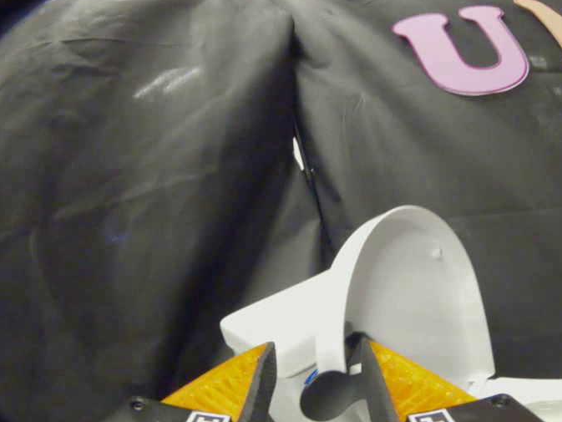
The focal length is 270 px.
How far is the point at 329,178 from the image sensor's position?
66.0 centimetres

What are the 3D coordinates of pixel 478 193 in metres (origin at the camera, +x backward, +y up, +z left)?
(-0.472, 0.056, -0.413)

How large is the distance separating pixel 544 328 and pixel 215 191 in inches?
33.23

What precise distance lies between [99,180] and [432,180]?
0.632m

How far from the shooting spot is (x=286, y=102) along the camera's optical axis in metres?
0.613

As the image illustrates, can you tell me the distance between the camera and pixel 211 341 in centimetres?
43.8

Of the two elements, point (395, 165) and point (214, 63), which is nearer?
point (214, 63)

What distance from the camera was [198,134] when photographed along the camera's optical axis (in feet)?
1.473

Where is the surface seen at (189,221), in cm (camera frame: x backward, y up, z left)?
(-42.8, -1.6, 14.8)

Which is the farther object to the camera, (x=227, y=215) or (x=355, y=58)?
(x=355, y=58)

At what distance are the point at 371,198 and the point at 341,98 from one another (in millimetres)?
298

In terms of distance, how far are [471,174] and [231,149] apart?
49.1 cm

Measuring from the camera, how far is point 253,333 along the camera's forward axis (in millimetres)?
231

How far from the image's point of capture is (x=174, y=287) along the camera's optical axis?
395 millimetres

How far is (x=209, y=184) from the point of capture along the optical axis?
45.7 cm

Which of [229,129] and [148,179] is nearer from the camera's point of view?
[148,179]

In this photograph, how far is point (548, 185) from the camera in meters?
0.368

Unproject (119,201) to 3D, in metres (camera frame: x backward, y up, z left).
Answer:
(-0.364, 0.023, 0.246)

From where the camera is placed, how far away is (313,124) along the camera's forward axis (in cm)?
65.7

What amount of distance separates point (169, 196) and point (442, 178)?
53.5 centimetres

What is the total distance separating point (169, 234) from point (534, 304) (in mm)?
792
